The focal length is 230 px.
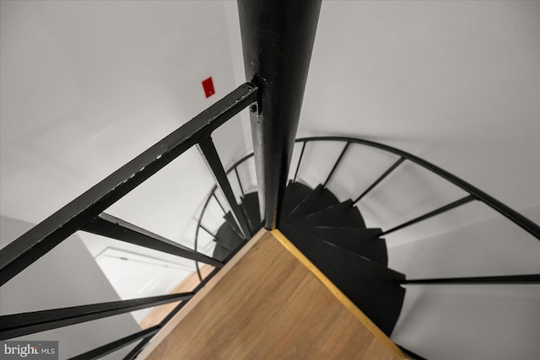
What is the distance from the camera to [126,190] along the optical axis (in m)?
0.37

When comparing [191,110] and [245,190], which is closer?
[191,110]

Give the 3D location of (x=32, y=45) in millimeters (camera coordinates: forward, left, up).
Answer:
(874, 920, 523)

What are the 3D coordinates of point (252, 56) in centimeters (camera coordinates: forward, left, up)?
(39, 3, 21)

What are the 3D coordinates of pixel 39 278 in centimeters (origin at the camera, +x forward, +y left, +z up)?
(102, 104, -44)

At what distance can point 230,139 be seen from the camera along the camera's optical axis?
2.41 metres

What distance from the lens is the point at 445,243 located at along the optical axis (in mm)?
1536

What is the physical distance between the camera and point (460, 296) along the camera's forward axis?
3.81 ft

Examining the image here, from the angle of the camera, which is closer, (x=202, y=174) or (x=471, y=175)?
(x=471, y=175)

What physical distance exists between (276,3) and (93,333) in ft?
5.45

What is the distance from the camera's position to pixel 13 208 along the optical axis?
1093 millimetres

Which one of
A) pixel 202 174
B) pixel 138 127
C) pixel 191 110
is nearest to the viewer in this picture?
pixel 138 127

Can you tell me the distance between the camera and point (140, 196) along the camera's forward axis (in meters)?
1.84

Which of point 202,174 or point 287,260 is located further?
point 202,174

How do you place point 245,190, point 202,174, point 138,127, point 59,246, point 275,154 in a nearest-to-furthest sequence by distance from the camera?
point 275,154
point 59,246
point 138,127
point 202,174
point 245,190

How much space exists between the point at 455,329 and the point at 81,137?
7.13 feet

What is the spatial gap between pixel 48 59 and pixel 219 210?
2752 mm

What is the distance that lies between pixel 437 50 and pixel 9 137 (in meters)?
1.96

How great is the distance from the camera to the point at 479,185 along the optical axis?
4.16 ft

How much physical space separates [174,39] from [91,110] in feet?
2.04

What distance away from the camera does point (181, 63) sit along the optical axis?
58.1 inches

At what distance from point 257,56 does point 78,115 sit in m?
1.21

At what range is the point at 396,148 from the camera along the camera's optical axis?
1.52m
